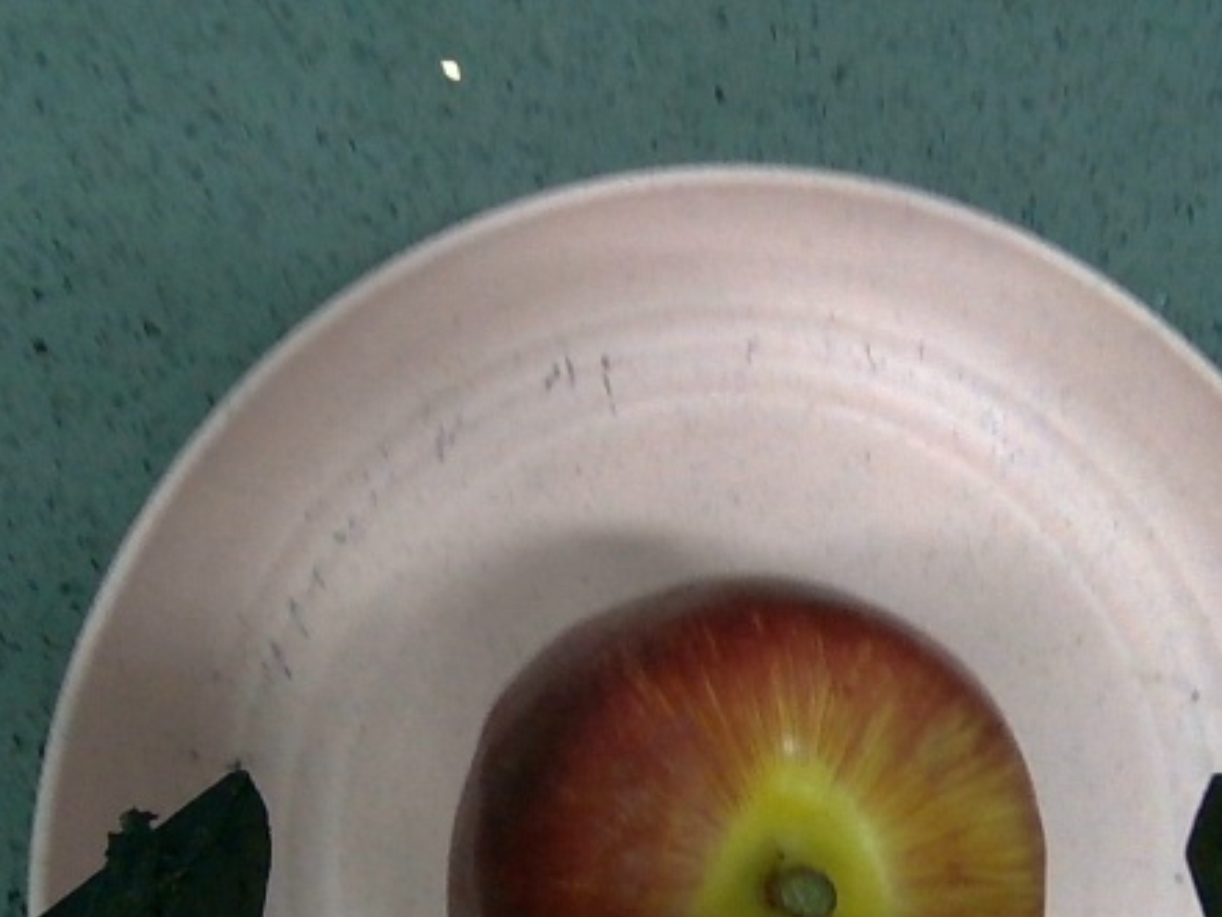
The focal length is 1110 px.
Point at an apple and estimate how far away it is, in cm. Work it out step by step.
Pixel: (746, 851)
Edge pixels: (450, 905), (1043, 905)
Apparent size = 1043 − 450 = 593 px
True size ≈ 6.8 cm
Depth = focal length × true size ÷ apparent size = 1110 × 6.8 ÷ 593 = 12.7 cm
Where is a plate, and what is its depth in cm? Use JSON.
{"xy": [630, 386], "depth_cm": 19.6}
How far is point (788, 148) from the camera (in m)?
0.224
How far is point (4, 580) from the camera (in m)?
0.180
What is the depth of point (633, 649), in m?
0.129
